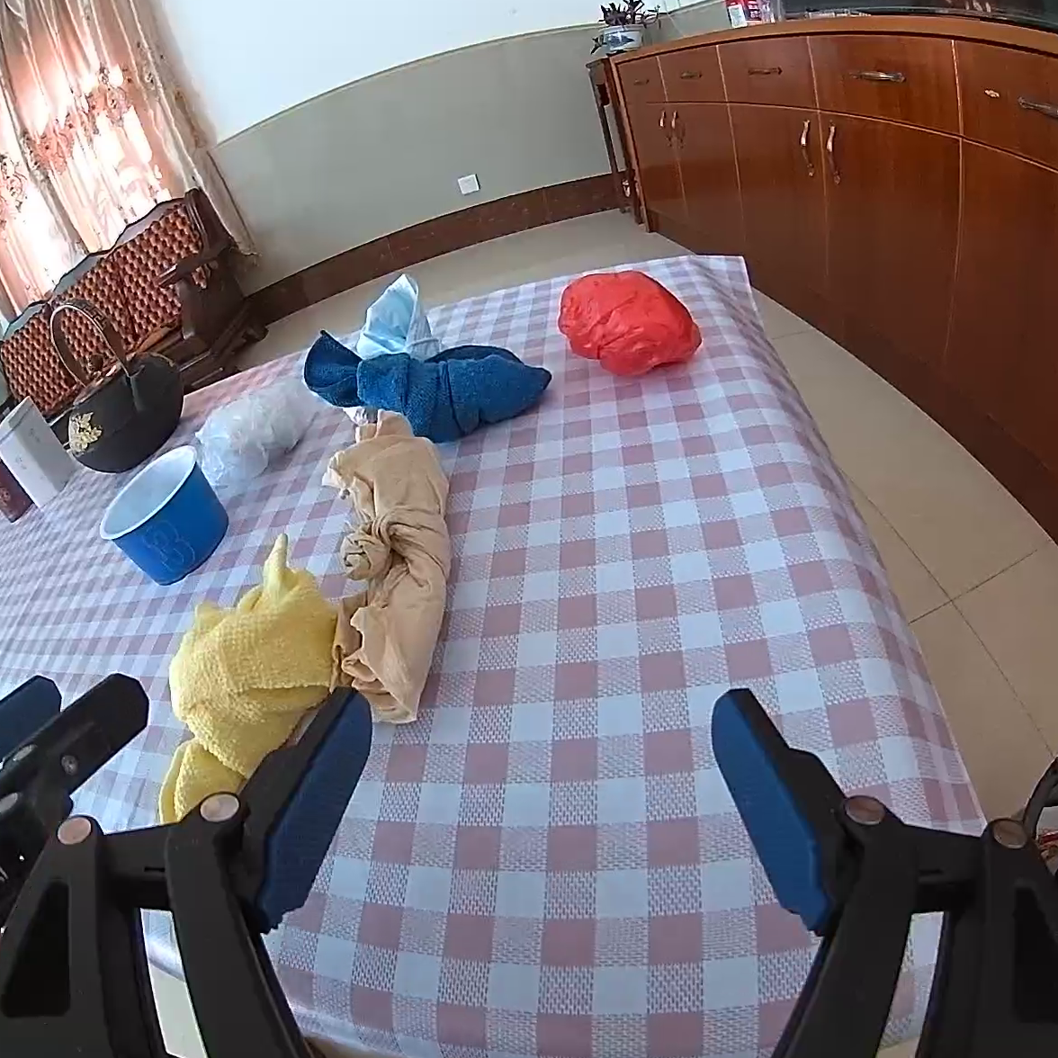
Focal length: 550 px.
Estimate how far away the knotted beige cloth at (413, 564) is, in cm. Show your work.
Actual span ≈ 4.3 cm
Edge pixels: (343, 569), (452, 562)
Apparent span = √((452 − 343)² + (569 − 562)²) = 109 px
Distance from the camera = focal length × actual span / apparent span = 550 × 4.3 / 109 = 21.7 cm
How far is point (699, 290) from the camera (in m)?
0.38
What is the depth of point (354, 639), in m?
0.19
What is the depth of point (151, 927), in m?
0.14
